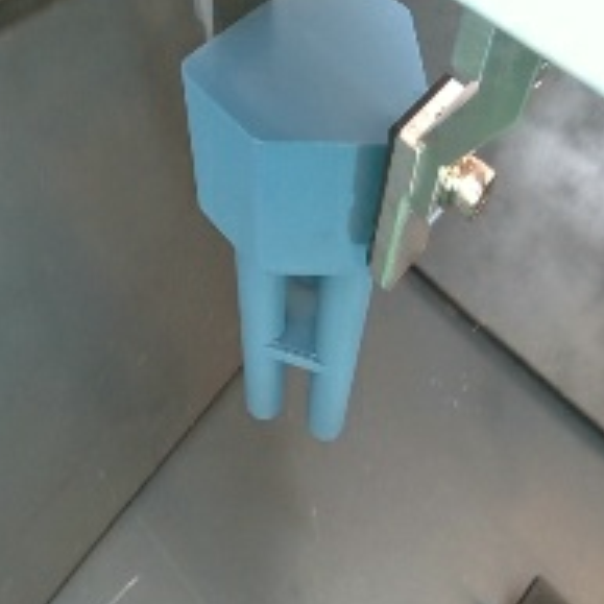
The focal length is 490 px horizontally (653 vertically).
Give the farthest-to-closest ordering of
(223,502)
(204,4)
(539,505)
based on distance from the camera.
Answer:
(539,505) > (223,502) > (204,4)

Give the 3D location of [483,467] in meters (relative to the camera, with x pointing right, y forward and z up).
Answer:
(0.128, 0.356, -0.088)

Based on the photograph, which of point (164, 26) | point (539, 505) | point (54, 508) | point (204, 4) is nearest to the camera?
point (204, 4)

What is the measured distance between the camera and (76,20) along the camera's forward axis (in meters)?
0.26

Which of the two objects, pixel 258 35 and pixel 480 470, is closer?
pixel 258 35

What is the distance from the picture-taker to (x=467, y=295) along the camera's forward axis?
40.0 cm

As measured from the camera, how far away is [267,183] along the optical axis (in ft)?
0.45

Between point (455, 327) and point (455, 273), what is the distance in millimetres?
32

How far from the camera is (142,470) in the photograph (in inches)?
12.10

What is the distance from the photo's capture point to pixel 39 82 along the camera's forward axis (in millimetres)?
252

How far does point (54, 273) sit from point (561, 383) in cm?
35.5

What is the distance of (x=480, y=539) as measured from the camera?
0.33 meters

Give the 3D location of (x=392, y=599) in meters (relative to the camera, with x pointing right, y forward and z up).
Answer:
(0.056, 0.311, -0.137)

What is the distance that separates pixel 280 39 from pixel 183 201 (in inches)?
7.33

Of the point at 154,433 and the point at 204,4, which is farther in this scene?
the point at 154,433

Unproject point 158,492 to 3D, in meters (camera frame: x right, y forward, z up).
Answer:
(-0.093, 0.316, -0.092)

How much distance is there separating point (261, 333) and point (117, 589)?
0.17 metres

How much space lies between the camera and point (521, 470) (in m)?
0.36

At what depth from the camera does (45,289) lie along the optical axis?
262 millimetres

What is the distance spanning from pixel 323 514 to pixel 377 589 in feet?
0.15

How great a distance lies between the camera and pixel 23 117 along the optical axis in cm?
24.8

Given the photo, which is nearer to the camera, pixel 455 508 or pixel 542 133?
pixel 455 508

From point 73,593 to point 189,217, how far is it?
0.18 metres
